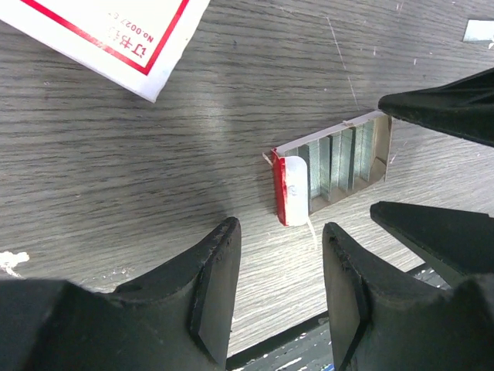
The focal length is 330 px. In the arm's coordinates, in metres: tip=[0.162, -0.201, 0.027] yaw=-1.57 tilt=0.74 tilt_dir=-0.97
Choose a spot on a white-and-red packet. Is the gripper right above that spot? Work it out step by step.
White-and-red packet: pixel (126, 36)
Spot straight below the gripper: (259, 213)
Error right in the image ≈ -0.049 m
Error up in the image ≈ 0.080 m
Image right, in the arm's axes = (cos(yaw), sin(yaw)) = (cos(-1.57), sin(-1.57)) = (0.001, -1.000)
Image up, in the arm's axes = (-sin(yaw), cos(yaw)) = (1.000, 0.001)
Move = error right * image right + error up * image up = -0.049 * (0.001, -1.000) + 0.080 * (1.000, 0.001) = (0.080, 0.049) m
Goal = tip + move = (0.162, -0.201) + (0.080, 0.049) = (0.242, -0.152) m
Length of the move = sqrt(0.080^2 + 0.049^2) = 0.094 m
Lined up (within 0.02 m)? 0.094 >= 0.02, so no
